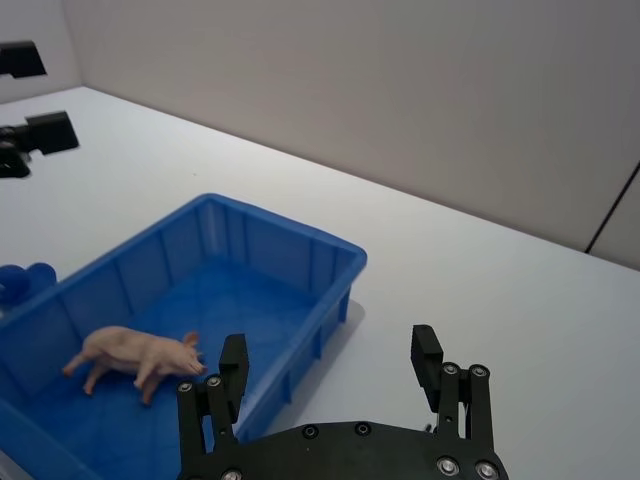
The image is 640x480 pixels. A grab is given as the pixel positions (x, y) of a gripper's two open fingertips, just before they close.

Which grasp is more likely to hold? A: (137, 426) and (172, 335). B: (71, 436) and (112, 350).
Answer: A

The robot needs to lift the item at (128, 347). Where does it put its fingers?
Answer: [[126, 430], [166, 331]]

